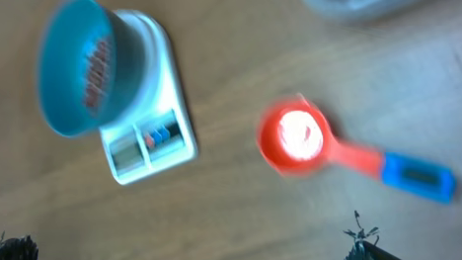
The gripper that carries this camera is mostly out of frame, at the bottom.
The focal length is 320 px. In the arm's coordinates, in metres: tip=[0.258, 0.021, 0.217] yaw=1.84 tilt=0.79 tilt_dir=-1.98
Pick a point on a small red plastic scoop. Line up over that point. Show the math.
Small red plastic scoop: at (298, 143)
Where the gripper would land: (359, 188)
Error right in the image ≈ -0.047 m
Error up in the image ≈ 0.039 m
Image right, in the arm's axes = (cos(yaw), sin(yaw)) = (cos(1.84), sin(1.84)) = (-0.266, 0.964)
Image up, in the arm's axes = (-sin(yaw), cos(yaw)) = (-0.964, -0.266)
Move = error right × image right + error up × image up = -0.047 × (-0.266, 0.964) + 0.039 × (-0.964, -0.266) = (-0.025, -0.056) m
Goal = tip + move = (0.258, 0.021) + (-0.025, -0.056) = (0.233, -0.035) m
Length of the move = √((-0.025)² + (-0.056)²) = 0.061 m
Lined up already (within 0.02 m)? 0.061 ≥ 0.02, so no
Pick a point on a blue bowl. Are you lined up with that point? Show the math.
Blue bowl: at (81, 106)
Where the gripper would land: (359, 188)
Error right in the image ≈ -0.348 m
Error up in the image ≈ 0.094 m
Image right, in the arm's axes = (cos(yaw), sin(yaw)) = (cos(1.84), sin(1.84)) = (-0.266, 0.964)
Image up, in the arm's axes = (-sin(yaw), cos(yaw)) = (-0.964, -0.266)
Move = error right × image right + error up × image up = -0.348 × (-0.266, 0.964) + 0.094 × (-0.964, -0.266) = (0.002, -0.360) m
Goal = tip + move = (0.258, 0.021) + (0.002, -0.360) = (0.260, -0.339) m
Length of the move = √(0.002² + (-0.360)²) = 0.360 m
Lined up (within 0.02 m)? 0.360 ≥ 0.02, so no
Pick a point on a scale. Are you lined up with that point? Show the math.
Scale: at (149, 143)
Where the gripper would land: (359, 188)
Error right in the image ≈ -0.245 m
Error up in the image ≈ 0.041 m
Image right, in the arm's axes = (cos(yaw), sin(yaw)) = (cos(1.84), sin(1.84)) = (-0.266, 0.964)
Image up, in the arm's axes = (-sin(yaw), cos(yaw)) = (-0.964, -0.266)
Move = error right × image right + error up × image up = -0.245 × (-0.266, 0.964) + 0.041 × (-0.964, -0.266) = (0.026, -0.247) m
Goal = tip + move = (0.258, 0.021) + (0.026, -0.247) = (0.284, -0.226) m
Length of the move = √(0.026² + (-0.247)²) = 0.248 m
Lined up (within 0.02 m)? 0.248 ≥ 0.02, so no
